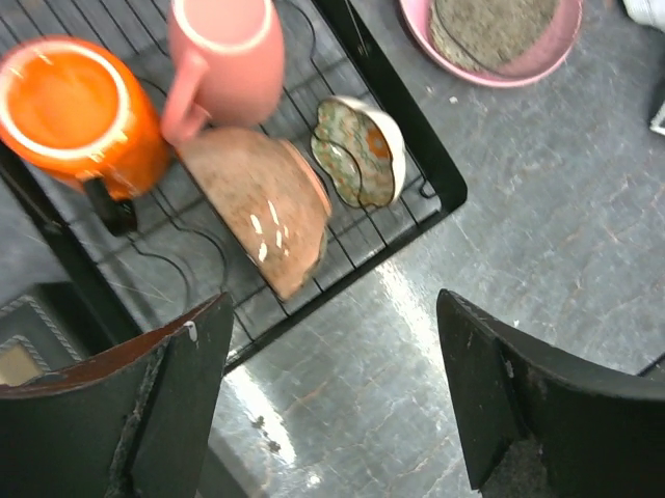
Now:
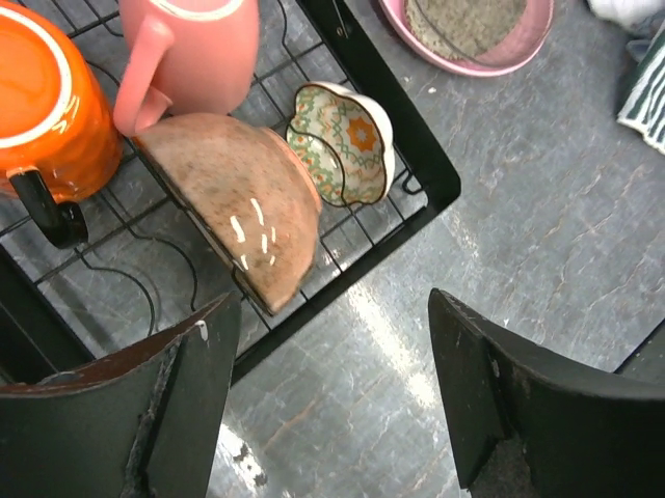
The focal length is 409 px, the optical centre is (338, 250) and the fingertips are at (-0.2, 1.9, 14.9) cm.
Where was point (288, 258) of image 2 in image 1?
[293, 253]
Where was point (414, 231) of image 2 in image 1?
[424, 233]
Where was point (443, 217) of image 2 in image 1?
[457, 220]
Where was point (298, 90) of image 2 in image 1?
[319, 104]
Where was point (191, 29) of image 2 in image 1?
[223, 59]
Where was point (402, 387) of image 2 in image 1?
[408, 376]
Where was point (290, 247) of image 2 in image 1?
[296, 244]
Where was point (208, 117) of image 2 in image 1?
[234, 132]
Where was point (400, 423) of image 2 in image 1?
[405, 409]
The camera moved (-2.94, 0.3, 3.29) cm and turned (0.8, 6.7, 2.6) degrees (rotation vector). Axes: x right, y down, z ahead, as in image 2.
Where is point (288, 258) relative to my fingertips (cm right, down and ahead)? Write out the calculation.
Match in image 1: (293, 253)
Lens distortion: small
Without the rotation = (293, 253) rotated by (-0.8, -6.7, -2.6) degrees = (244, 262)
Parallax in x = 244 - 288 = -44 px
Pixels from centre = 244 - 338 = -94 px
Depth = (focal length * move right - pixels from centre * move ahead) / parallax = (409 * (-2.94) - (-94) * 3.29) / (-44) = (-1202.46 - (-309.26)) / (-44) = -893.2 / (-44) = 20.3 cm
Right of the camera = (x - centre x) * depth / focal length = (288 - 338) * 20.3 / 409 = -2.5 cm
Down from the camera = (y - centre y) * depth / focal length = (258 - 250) * 20.3 / 409 = 0.4 cm
Offset = (right, down, depth) - fingertips = (-2.5, 0.4, 20.3) - (-0.2, 1.9, 14.9) = (-2.3, -1.5, 5.4) cm
Between the fingers? no
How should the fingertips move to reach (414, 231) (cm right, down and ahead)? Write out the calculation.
Match in image 1: (424, 233)
Lens distortion: small
Without the rotation = (424, 233) rotated by (-0.8, -6.7, -2.6) degrees = (374, 236)
Parallax in x = 374 - 414 = -40 px
Pixels from centre = 374 - 338 = 36 px
Depth = (focal length * move right - pixels from centre * move ahead) / parallax = (409 * (-2.94) - 36 * 3.29) / (-40) = (-1202.46 - 118.44) / (-40) = -1320.9 / (-40) = 33.0 cm
Right of the camera = (x - centre x) * depth / focal length = (414 - 338) * 33.0 / 409 = 6.1 cm
Down from the camera = (y - centre y) * depth / focal length = (231 - 250) * 33.0 / 409 = -1.5 cm
Offset = (right, down, depth) - fingertips = (6.1, -1.5, 33.0) - (-0.2, 1.9, 14.9) = (6.3, -3.4, 18.1) cm
Between the fingers? no
